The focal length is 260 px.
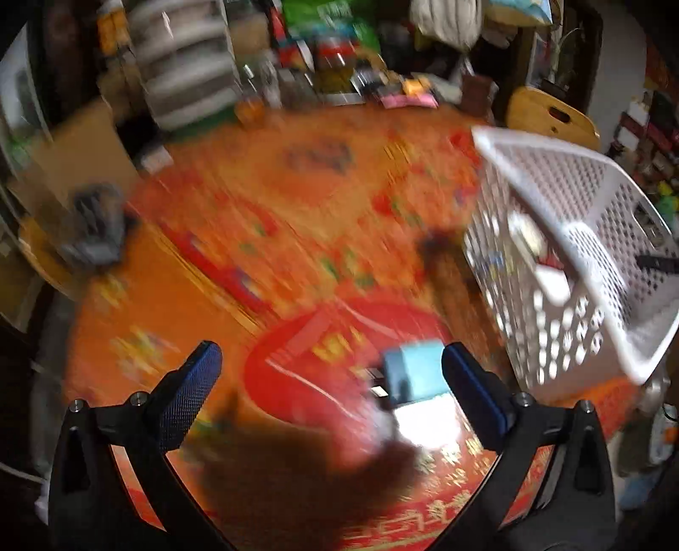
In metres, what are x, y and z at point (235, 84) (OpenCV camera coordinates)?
(-0.263, -0.503, 0.555)

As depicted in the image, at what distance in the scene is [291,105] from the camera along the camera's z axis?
1.950 ft

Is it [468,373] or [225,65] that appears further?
[225,65]

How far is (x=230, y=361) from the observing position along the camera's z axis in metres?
0.232

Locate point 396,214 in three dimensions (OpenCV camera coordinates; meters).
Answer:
(0.086, -0.071, 0.335)

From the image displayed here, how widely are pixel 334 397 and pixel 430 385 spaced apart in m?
0.084

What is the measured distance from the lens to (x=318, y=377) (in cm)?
22.0

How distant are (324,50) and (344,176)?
0.444 meters

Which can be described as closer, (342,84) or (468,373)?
(468,373)

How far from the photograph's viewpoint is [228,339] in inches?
9.69

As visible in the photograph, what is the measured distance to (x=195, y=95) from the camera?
1.621 ft

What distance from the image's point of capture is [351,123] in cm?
53.0

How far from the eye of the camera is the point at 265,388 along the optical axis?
0.215 meters

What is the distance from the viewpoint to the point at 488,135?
0.184m

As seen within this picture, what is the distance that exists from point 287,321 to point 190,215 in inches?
10.13

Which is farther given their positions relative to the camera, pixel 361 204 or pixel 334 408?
pixel 361 204

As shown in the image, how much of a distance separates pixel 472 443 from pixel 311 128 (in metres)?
0.607

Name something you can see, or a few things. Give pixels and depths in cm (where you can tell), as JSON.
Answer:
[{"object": "orange-red tablecloth", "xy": [296, 221], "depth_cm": 34.0}, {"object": "light-blue adapter", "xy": [413, 373], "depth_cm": 17.8}, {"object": "basket", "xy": [594, 203]}]
